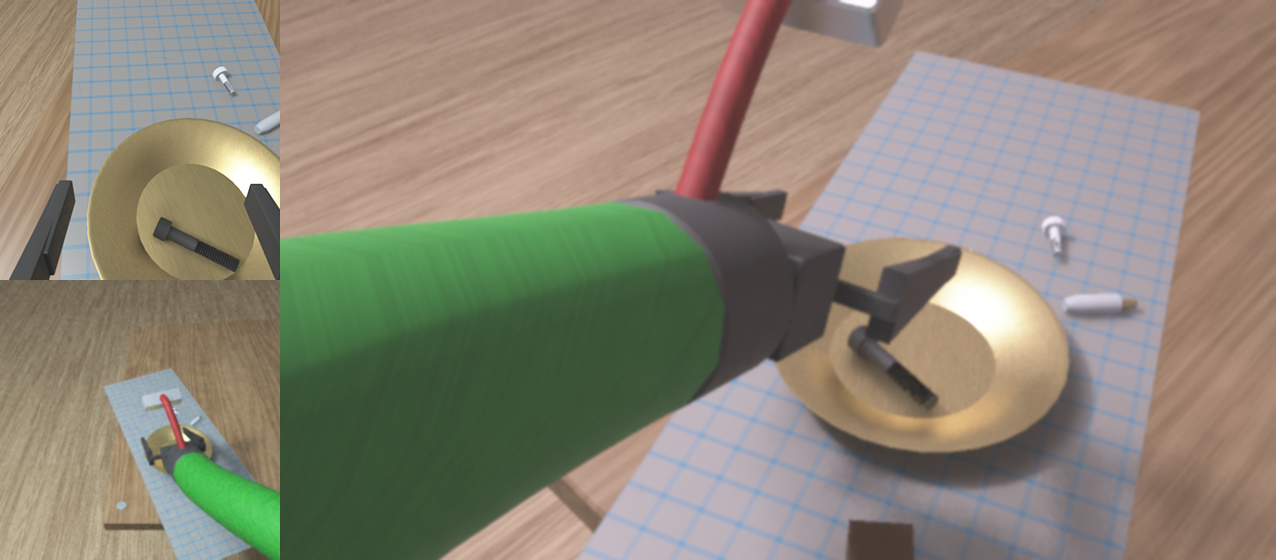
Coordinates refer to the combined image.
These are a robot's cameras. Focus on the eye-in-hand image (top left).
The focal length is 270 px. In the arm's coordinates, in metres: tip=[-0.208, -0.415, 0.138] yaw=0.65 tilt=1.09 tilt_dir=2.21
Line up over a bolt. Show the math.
Bolt: pixel (194, 244)
Where the gripper would land if lowered straight down: (151, 225)
Offset right in the image ≈ 0.029 m
Offset up in the image ≈ -0.015 m
Image right, in the arm's axes = (cos(yaw), sin(yaw)) = (cos(0.65), sin(0.65)) = (0.796, 0.605)
Image up, in the arm's axes = (-sin(yaw), cos(yaw)) = (-0.605, 0.796)
Move = offset right * image right + offset up * image up = 0.029 * (0.796, 0.605) + (-0.015) * (-0.605, 0.796) = (0.032, 0.006) m
Goal = tip + move = (-0.208, -0.415) + (0.032, 0.006) = (-0.176, -0.409) m
Distance to move = sqrt(0.032^2 + 0.006^2) = 0.033 m
Lined up before moving (within 0.02 m)? 0.033 >= 0.02, so no
